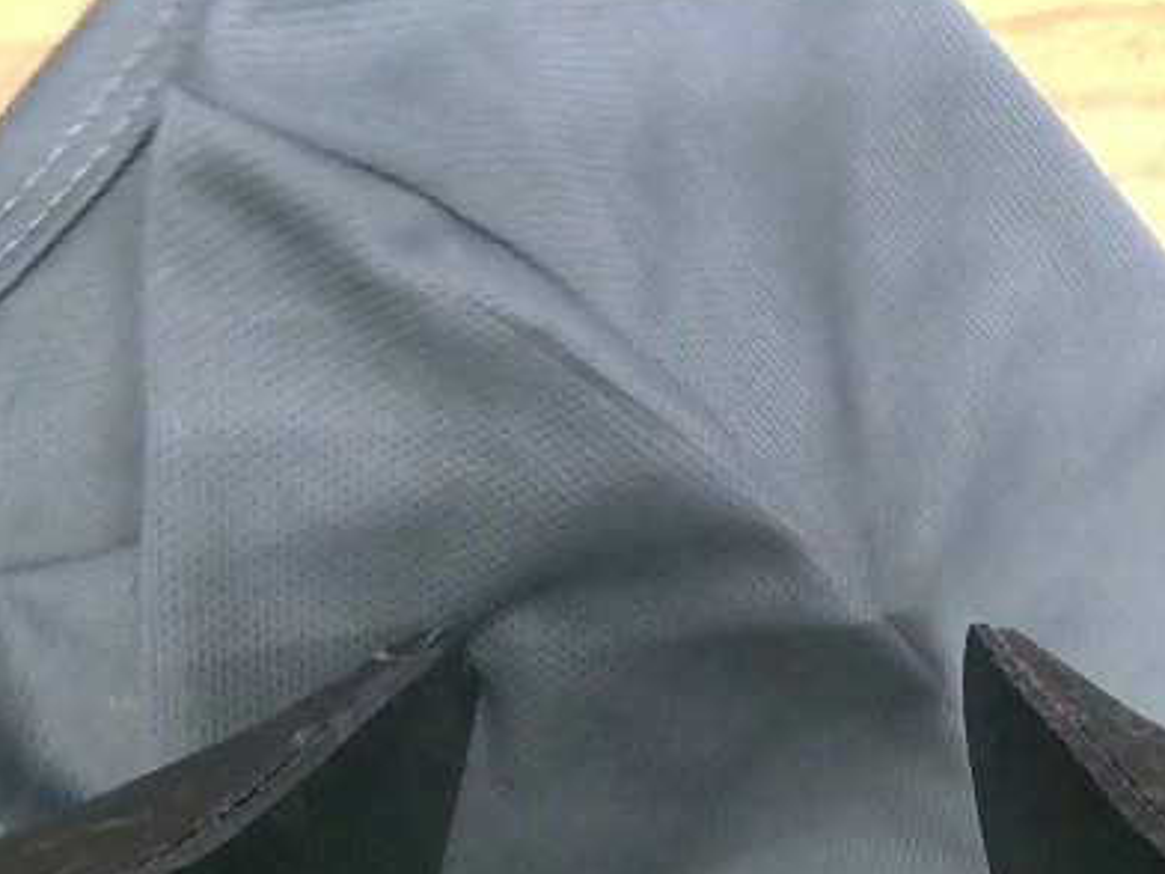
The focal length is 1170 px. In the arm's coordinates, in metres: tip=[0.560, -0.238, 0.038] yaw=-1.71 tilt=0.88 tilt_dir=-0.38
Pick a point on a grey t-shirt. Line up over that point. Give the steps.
Grey t-shirt: at (524, 236)
Where the gripper would land: (692, 634)
Gap right in the image ~ -0.022 m
Gap up in the image ~ 0.052 m
Image right, in the arm's axes = (cos(yaw), sin(yaw)) = (cos(-1.71), sin(-1.71)) = (-0.139, -0.990)
Image up, in the arm's axes = (-sin(yaw), cos(yaw)) = (0.990, -0.139)
Move = gap right * image right + gap up * image up = -0.022 * (-0.139, -0.990) + 0.052 * (0.990, -0.139) = (0.055, 0.015) m
Target = tip + move = (0.560, -0.238) + (0.055, 0.015) = (0.615, -0.223) m
Distance to move = sqrt(0.055**2 + 0.015**2) = 0.057 m
Lined up to begin with (within 0.02 m)? 0.057 >= 0.02, so no
